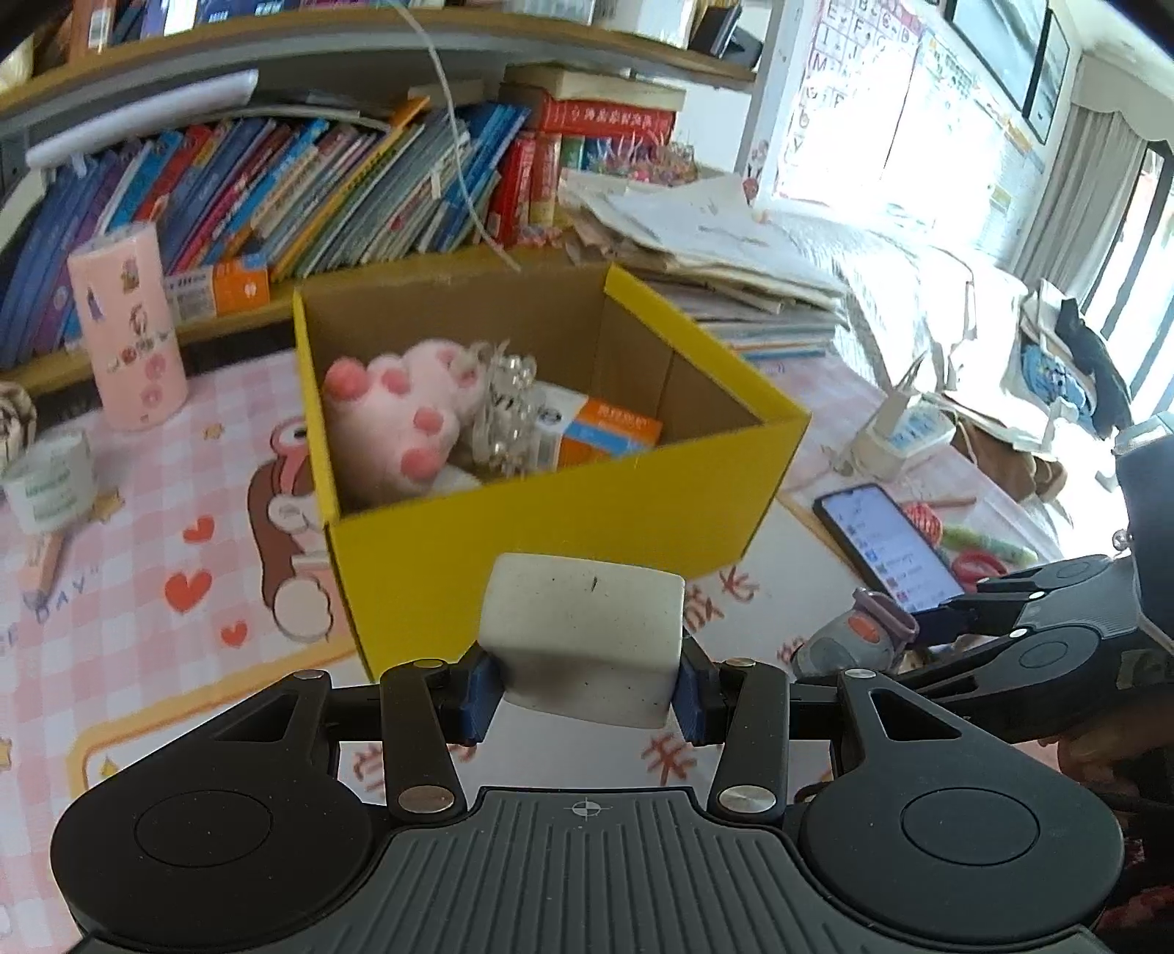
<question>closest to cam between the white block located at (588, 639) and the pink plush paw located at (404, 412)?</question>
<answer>The white block is nearer.</answer>
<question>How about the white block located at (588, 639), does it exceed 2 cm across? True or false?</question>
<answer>True.</answer>
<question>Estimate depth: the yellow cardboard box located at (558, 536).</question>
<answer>Looks like 23.6 cm.</answer>
